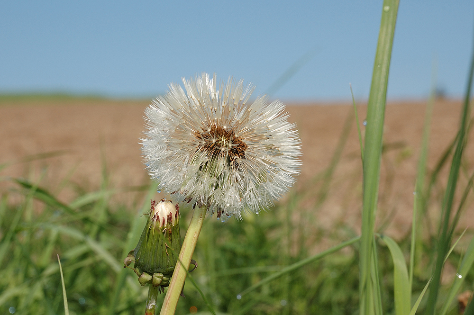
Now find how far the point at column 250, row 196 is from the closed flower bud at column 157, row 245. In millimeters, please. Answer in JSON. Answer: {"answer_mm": 29}
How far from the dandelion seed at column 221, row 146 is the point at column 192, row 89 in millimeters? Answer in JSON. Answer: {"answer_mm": 18}
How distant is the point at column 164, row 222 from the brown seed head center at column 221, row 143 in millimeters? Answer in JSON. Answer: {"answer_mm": 27}
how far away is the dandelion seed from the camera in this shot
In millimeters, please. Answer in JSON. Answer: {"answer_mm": 136}
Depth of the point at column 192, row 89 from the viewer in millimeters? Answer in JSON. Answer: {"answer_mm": 137}
